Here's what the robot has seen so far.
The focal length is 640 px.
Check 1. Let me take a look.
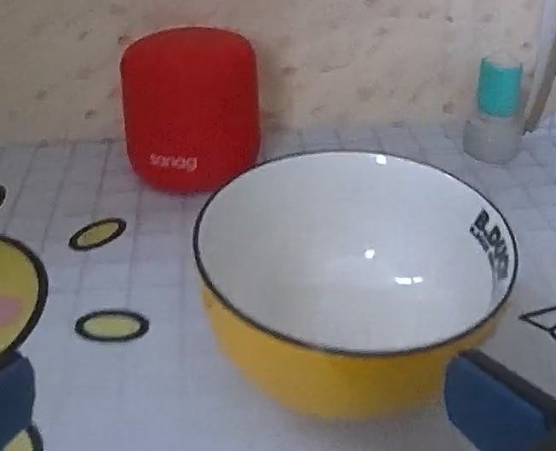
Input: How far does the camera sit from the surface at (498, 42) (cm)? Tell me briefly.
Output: It's 39.6 centimetres away.
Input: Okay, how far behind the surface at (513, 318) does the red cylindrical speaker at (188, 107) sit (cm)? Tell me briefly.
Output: 4.8 centimetres.
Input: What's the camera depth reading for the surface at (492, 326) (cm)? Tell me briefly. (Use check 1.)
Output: The surface at (492, 326) sits about 18.8 centimetres away.
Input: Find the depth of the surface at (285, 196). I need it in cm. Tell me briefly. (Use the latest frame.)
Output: The surface at (285, 196) sits about 25.6 centimetres away.
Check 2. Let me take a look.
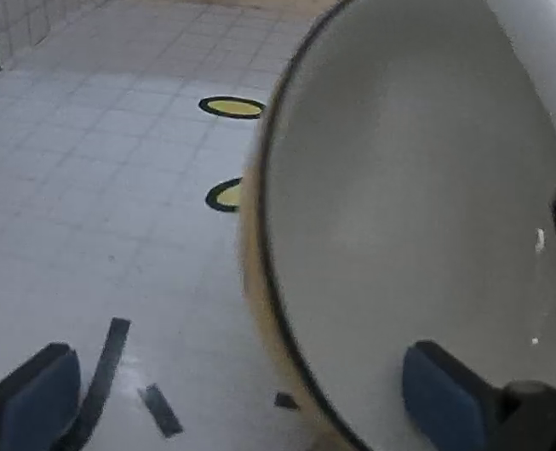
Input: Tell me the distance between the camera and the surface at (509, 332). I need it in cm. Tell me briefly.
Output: Estimated at 13.9 centimetres.
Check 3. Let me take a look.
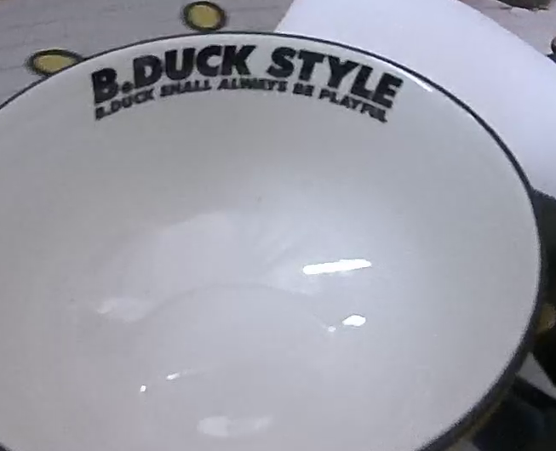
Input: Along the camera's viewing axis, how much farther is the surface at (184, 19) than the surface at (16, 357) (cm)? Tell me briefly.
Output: My estimate is 17.9 centimetres.
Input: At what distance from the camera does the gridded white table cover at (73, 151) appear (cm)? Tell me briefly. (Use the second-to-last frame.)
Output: Roughly 25.6 centimetres.
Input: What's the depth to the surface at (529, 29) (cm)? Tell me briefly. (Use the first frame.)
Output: Close to 39.0 centimetres.
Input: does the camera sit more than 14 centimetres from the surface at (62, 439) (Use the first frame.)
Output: Yes
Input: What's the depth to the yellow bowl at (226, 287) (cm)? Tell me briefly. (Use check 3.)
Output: I'd say 14.9 centimetres.
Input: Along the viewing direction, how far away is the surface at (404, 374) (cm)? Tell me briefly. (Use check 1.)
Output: It's about 18.2 centimetres away.
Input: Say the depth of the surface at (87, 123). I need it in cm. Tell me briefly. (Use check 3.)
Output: Close to 13.6 centimetres.
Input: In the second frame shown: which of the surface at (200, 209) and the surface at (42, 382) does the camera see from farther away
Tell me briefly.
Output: The surface at (200, 209).
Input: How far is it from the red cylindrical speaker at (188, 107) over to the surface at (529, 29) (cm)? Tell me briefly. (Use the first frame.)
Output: Around 23.6 centimetres, point to point.
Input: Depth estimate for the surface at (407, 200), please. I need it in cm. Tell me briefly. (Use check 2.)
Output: 13.9 centimetres from the camera.
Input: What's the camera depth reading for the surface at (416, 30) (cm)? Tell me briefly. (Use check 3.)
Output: Roughly 15.5 centimetres.
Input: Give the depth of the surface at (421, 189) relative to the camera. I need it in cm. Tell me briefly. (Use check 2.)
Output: Around 13.9 centimetres.
